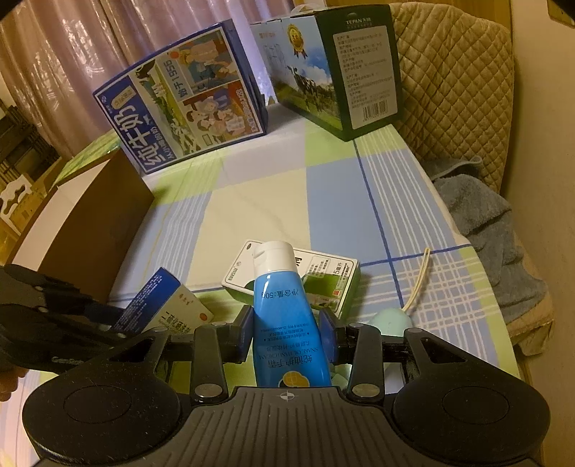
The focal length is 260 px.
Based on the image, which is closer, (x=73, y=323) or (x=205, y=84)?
(x=73, y=323)

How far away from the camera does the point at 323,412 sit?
5.0 centimetres

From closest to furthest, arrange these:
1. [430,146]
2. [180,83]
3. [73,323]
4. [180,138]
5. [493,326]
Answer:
1. [73,323]
2. [493,326]
3. [180,83]
4. [180,138]
5. [430,146]

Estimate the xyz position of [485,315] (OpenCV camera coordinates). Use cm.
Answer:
(17.4, 5.9, 18.5)

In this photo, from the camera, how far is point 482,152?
1.761 feet

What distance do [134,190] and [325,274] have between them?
0.35m

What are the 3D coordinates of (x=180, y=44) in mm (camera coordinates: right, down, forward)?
(-171, -324, 312)

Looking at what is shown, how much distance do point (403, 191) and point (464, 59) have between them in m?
0.44

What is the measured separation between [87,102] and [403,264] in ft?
6.04

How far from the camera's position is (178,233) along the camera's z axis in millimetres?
362

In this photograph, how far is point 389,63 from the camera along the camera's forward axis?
1.024ft

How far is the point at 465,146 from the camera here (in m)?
0.54

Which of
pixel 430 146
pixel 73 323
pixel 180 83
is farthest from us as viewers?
pixel 430 146

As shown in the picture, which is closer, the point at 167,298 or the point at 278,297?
the point at 278,297

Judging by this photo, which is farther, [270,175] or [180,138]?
[180,138]

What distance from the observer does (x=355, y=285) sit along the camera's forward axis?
0.23m

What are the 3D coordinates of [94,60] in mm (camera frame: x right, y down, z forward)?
(-1091, -1062, 938)

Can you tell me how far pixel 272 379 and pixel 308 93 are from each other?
0.42 m

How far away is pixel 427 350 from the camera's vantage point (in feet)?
0.25

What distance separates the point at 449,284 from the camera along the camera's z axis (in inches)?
8.45

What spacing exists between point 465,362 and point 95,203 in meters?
0.42

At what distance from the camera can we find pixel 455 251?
0.23m

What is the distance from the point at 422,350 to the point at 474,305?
176mm
